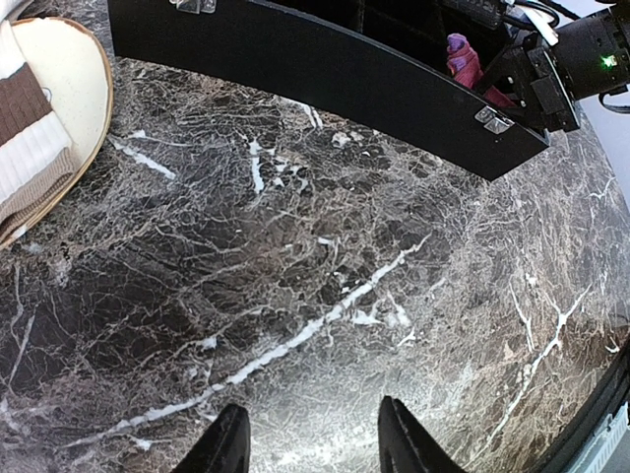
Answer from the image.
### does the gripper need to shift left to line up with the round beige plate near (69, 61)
Yes

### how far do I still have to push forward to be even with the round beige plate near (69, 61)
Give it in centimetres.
Something like 14.9 cm.

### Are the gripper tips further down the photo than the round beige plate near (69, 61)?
Yes.

